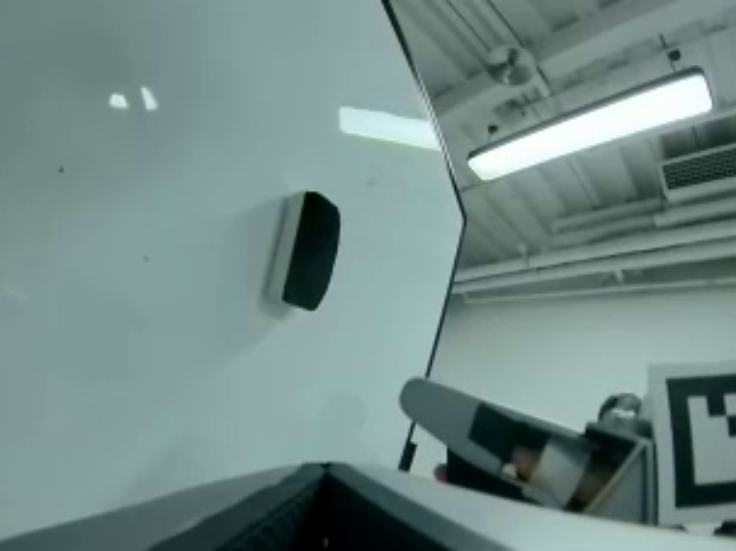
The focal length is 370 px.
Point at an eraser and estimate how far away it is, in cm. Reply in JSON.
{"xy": [309, 253], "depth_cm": 34.6}
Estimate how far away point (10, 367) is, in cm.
16.4
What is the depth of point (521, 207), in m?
2.283
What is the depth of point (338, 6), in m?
0.375
